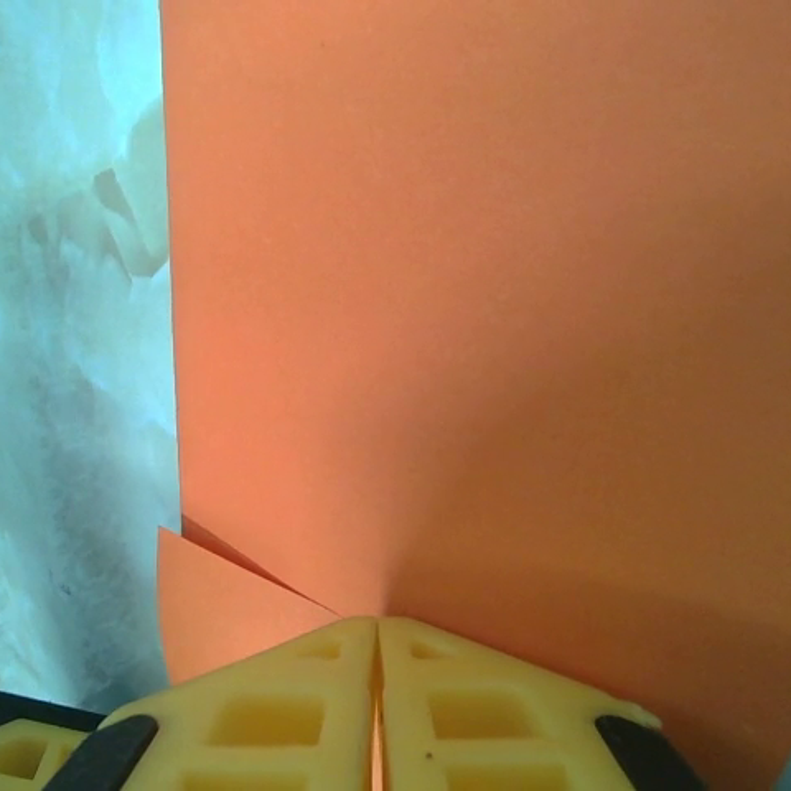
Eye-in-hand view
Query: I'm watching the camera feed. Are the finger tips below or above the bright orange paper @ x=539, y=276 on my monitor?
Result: below
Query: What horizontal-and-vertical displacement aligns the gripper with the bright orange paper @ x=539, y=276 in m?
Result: right by 0.016 metres, up by 0.055 metres
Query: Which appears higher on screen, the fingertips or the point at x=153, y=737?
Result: the fingertips
